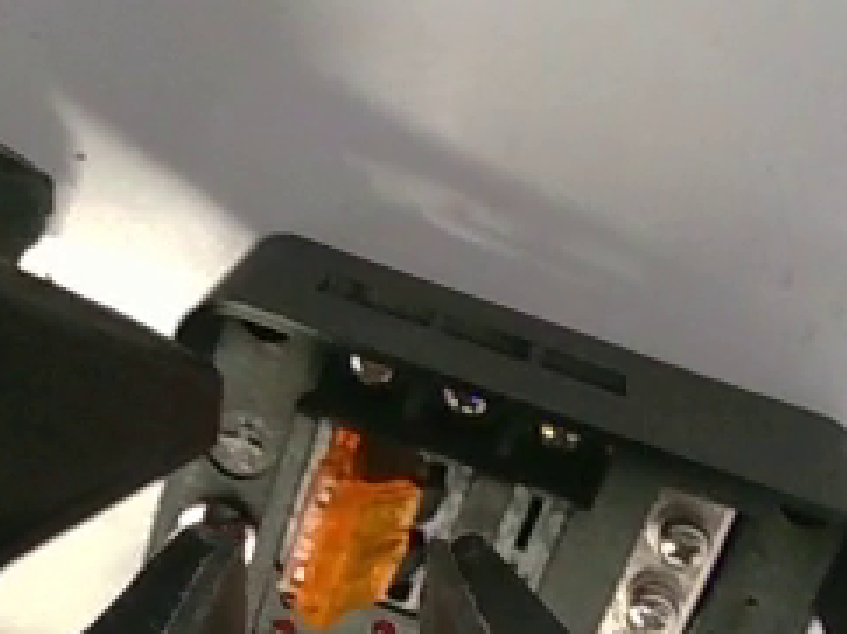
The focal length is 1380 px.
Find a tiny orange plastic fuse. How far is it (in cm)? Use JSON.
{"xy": [358, 523], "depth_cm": 16.6}
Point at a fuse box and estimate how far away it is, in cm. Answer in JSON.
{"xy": [701, 523], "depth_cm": 16.4}
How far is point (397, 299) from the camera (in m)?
0.172
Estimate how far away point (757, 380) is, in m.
0.182
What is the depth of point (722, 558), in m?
0.168
